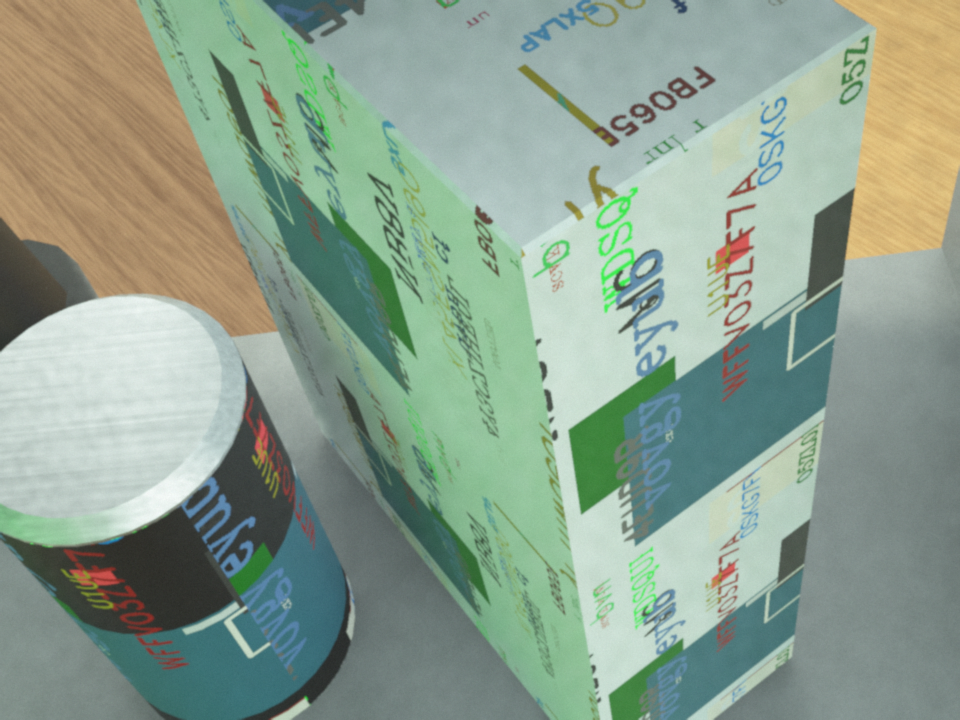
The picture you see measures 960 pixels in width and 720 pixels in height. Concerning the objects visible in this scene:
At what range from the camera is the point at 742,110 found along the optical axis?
0.177 metres

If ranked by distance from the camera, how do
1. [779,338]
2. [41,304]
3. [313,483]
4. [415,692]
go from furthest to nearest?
[41,304] → [313,483] → [415,692] → [779,338]

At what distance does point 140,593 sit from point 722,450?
0.437 ft

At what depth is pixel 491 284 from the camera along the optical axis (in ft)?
0.604

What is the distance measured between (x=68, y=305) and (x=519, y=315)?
1.863ft

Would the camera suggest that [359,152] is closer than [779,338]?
Yes

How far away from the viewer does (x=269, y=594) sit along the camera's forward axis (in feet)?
1.045

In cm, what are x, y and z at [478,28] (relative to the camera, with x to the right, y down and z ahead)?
(0.0, -4.9, 19.3)

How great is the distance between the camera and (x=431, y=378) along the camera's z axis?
0.248 meters

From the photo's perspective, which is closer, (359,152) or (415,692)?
(359,152)

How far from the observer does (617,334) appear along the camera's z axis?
194mm

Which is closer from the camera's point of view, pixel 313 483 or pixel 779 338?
pixel 779 338

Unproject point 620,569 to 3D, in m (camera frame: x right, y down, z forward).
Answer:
(0.027, 0.040, 0.250)

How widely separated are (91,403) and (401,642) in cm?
13.1

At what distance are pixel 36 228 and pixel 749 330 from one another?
818mm

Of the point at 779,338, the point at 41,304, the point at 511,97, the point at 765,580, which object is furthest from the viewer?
the point at 41,304

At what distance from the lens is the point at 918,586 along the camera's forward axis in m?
0.366

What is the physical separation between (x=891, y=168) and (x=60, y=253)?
5.399 ft

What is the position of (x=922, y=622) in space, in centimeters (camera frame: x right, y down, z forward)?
(12.1, 7.2, 35.9)

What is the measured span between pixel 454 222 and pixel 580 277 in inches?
0.76

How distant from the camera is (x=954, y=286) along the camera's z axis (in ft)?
1.388

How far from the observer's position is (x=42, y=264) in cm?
72.2

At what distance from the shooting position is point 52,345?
0.298 metres
